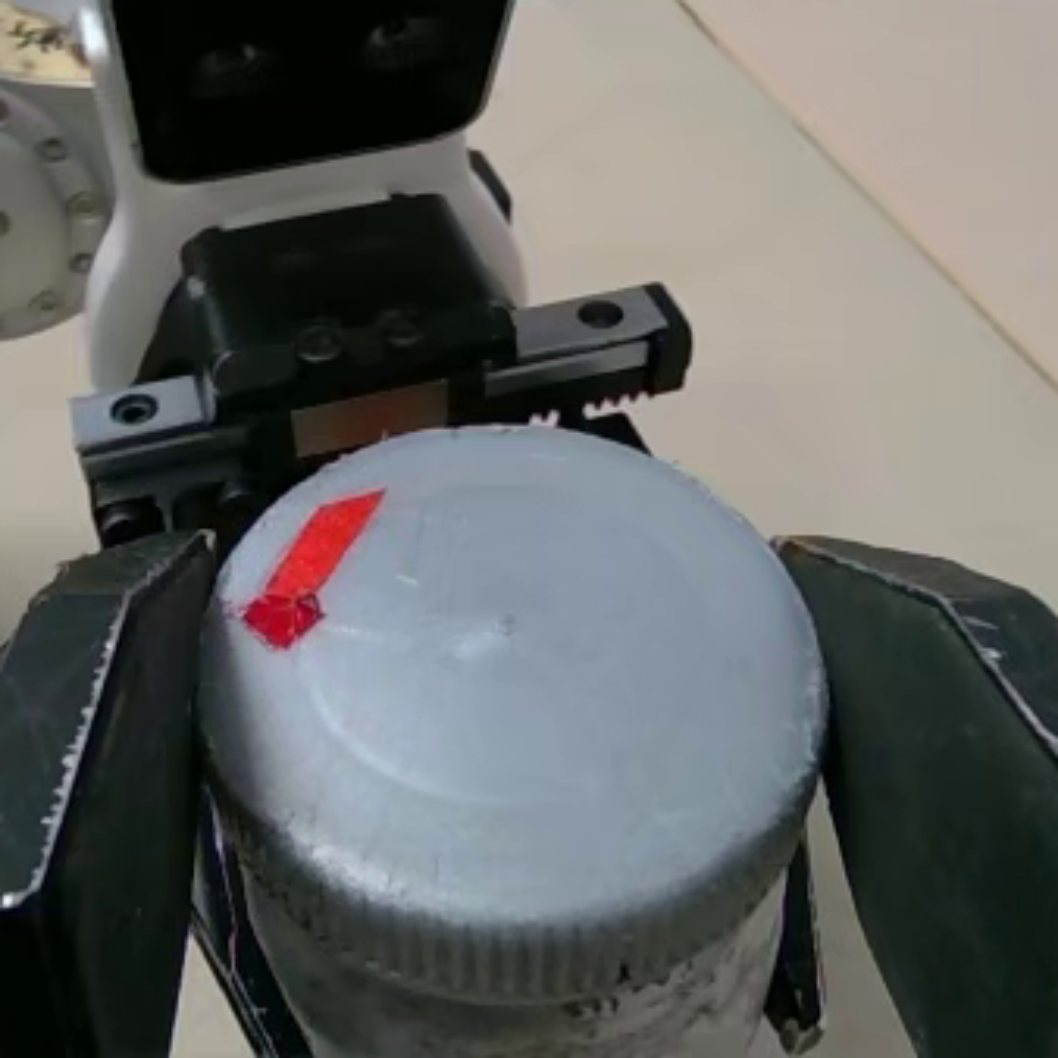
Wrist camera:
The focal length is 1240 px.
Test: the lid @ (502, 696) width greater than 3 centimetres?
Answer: yep
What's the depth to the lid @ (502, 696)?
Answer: The distance between the lens and the lid @ (502, 696) is 8.7 centimetres.
